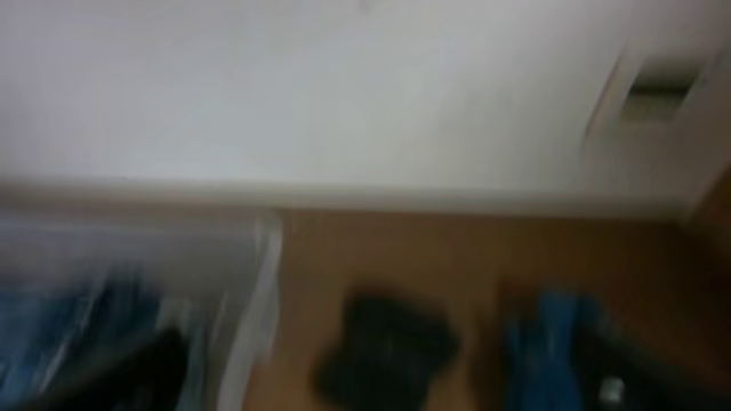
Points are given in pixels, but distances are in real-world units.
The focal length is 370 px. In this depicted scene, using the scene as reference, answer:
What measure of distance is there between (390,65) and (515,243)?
340mm

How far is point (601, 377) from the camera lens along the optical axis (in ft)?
0.238

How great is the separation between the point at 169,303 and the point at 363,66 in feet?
1.355

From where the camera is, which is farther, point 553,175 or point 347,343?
point 553,175

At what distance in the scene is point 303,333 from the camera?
461 millimetres

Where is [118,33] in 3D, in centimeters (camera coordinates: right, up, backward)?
(-33.1, 23.1, -49.7)

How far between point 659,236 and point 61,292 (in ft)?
2.746

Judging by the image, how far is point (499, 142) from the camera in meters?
0.594

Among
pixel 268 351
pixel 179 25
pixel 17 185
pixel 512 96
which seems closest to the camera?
pixel 268 351

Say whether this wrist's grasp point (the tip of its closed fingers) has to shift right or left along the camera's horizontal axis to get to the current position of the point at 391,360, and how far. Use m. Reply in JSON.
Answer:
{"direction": "right", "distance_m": 0.031}

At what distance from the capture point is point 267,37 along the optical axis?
19.58 inches

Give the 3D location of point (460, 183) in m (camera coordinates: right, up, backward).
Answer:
(0.172, 0.036, -0.647)

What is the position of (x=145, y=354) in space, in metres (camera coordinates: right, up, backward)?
(-0.045, -0.031, -0.076)

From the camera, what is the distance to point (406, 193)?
66.4 cm

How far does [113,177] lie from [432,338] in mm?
605

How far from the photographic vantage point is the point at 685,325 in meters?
0.484

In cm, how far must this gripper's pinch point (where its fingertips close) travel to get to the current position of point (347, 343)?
34.0

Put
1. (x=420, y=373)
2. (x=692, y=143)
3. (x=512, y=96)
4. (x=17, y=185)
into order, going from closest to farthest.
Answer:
(x=420, y=373) < (x=512, y=96) < (x=692, y=143) < (x=17, y=185)

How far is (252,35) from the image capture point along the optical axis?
49.6 cm

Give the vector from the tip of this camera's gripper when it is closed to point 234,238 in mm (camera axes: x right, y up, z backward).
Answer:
(-141, -3, -316)

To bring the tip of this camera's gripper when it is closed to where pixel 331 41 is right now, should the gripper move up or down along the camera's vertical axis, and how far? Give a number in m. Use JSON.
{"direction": "up", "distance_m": 0.255}

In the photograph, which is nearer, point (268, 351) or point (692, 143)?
point (268, 351)

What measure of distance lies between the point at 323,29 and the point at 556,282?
1.583 feet

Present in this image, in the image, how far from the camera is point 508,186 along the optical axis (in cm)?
65.0

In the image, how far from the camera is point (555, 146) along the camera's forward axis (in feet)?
1.959

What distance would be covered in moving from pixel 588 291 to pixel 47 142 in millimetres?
880

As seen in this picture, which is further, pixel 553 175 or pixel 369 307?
pixel 553 175
